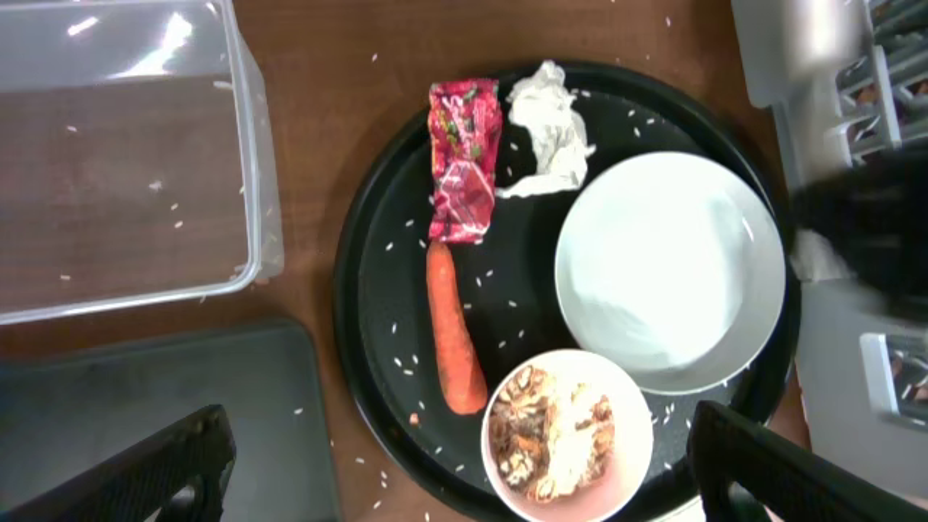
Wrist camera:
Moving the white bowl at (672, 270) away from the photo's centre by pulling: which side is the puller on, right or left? right
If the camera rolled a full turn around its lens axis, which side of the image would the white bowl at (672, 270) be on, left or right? right
